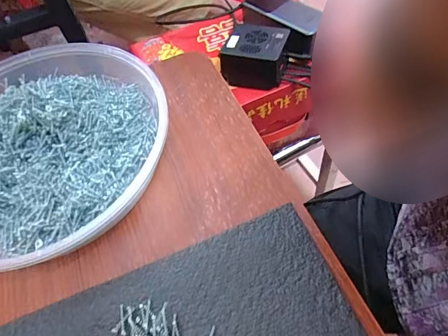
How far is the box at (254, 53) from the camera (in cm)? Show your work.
Opposite edges: (219, 56), (285, 56)
Physical span ≈ 8.8 cm
Span in pixels = 285 - 219 = 66 px
Focal length ≈ 370 px
Distance = focal length * physical span / span in pixels = 370 * 8.8 / 66 = 49.3 cm
